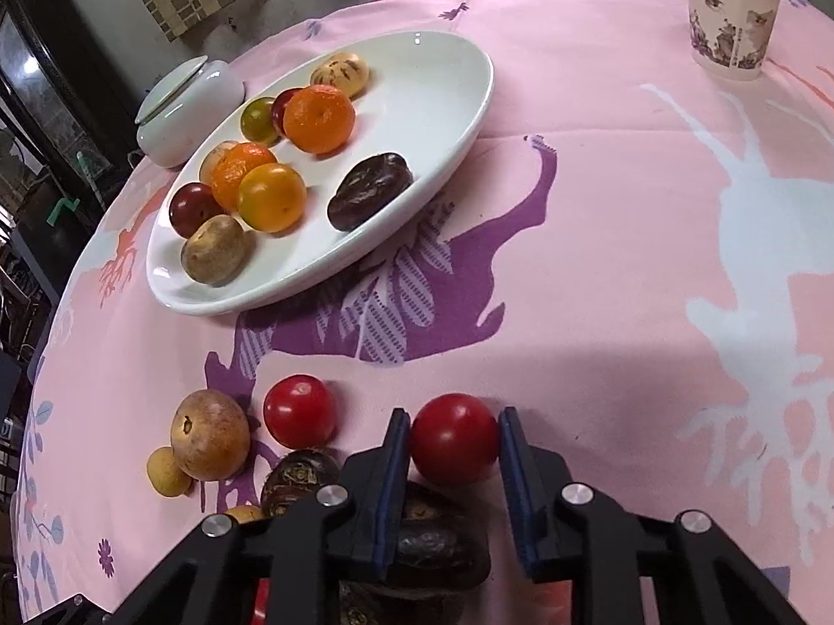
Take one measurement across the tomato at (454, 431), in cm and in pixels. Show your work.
True size: about 2.8 cm
Opposite edges: (454, 393), (454, 484)
Apparent size = 484 - 393 = 91 px
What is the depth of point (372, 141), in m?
0.223
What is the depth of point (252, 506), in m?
0.139
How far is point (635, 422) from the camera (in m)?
0.119
